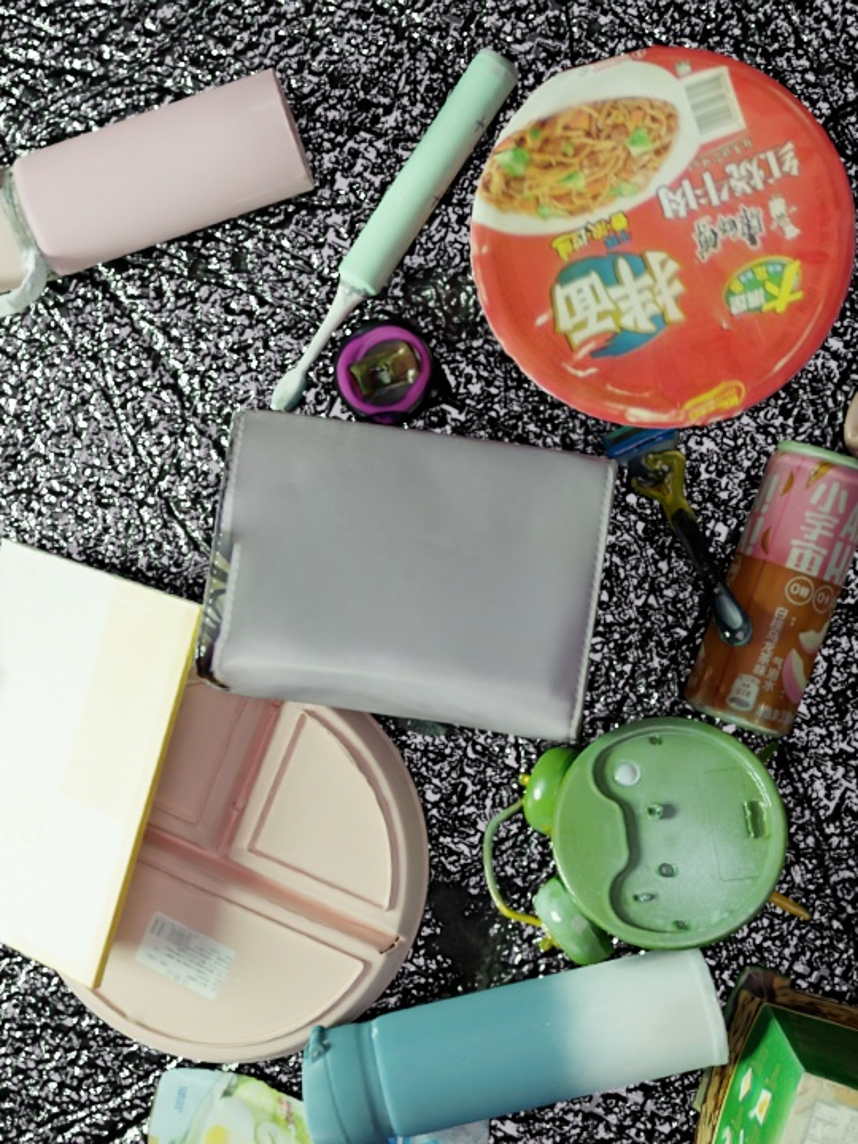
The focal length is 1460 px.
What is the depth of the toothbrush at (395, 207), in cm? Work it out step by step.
Edges: (504, 56), (274, 410)
Real size across the line of sight ~ 22.8 cm
Size in the image = sqrt((504 - 274)**2 + (410 - 56)**2) = 422 px
Depth = focal length * real size / size in the image = 1460 * 22.8 / 422 = 78.9 cm
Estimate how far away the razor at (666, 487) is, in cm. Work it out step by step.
Edges: (619, 428), (751, 637)
Real size across the line of sight ~ 12.9 cm
Size in the image = sqrt((751 - 619)**2 + (637 - 428)**2) = 247 px
Depth = focal length * real size / size in the image = 1460 * 12.9 / 247 = 76.3 cm
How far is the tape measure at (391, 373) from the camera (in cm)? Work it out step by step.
Edges: (363, 328), (411, 420)
Real size across the line of sight ~ 5.6 cm
Size in the image = sqrt((411 - 363)**2 + (420 - 328)**2) = 104 px
Depth = focal length * real size / size in the image = 1460 * 5.6 / 104 = 78.6 cm
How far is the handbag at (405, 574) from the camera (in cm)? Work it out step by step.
Edges: (212, 545), (597, 603)
Real size across the line of sight ~ 19.9 cm
Size in the image = sqrt((597 - 212)**2 + (603 - 545)**2) = 389 px
Depth = focal length * real size / size in the image = 1460 * 19.9 / 389 = 74.7 cm
